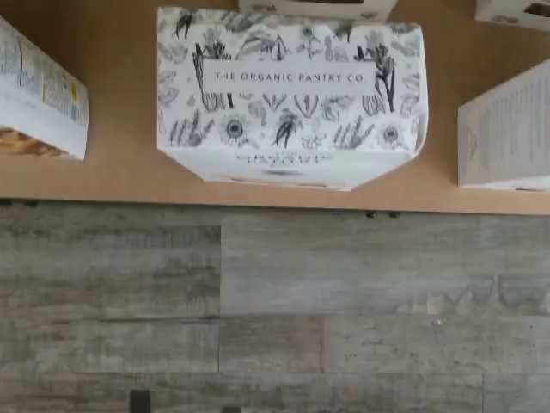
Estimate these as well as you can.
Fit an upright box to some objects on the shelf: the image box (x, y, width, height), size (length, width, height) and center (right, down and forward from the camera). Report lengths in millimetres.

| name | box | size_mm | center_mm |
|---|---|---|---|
| white cardboard box | [157, 8, 271, 182] | [120, 64, 190] | [6, -48, 324] |

